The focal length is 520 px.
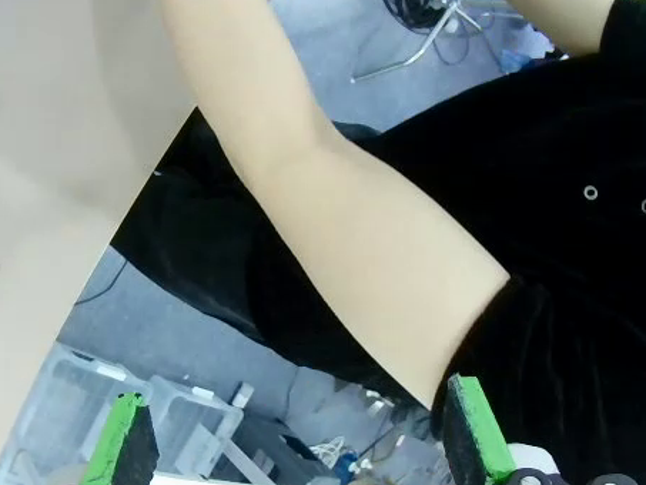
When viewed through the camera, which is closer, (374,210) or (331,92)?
(374,210)

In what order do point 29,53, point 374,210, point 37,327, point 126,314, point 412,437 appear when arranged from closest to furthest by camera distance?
point 374,210 → point 29,53 → point 37,327 → point 126,314 → point 412,437

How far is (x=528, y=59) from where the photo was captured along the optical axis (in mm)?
2728

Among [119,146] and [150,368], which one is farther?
[150,368]

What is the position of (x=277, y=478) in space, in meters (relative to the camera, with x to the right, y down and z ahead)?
(-0.181, 0.976, 1.989)

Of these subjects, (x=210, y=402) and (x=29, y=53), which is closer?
(x=29, y=53)

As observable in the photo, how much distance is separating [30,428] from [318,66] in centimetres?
159.2

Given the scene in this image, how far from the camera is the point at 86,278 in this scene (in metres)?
0.509

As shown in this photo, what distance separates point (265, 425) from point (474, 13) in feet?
7.365

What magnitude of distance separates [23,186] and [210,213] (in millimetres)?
261

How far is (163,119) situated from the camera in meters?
0.524

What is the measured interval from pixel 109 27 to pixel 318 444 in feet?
8.204

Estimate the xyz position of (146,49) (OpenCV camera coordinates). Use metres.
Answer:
(-0.178, -0.201, 0.486)

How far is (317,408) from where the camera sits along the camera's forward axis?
2484mm

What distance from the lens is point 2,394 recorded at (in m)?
0.465

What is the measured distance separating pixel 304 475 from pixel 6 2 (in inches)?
76.70

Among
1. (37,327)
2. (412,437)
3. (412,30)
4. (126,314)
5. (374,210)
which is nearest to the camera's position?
(374,210)

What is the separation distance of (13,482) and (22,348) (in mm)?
1312

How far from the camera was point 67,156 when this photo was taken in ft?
1.511

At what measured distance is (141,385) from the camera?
1.607 meters

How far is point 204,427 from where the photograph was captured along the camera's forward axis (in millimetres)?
1886

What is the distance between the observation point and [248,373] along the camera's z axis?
6.776 feet

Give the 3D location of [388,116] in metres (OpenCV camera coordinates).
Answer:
(0.286, -0.546, 2.188)
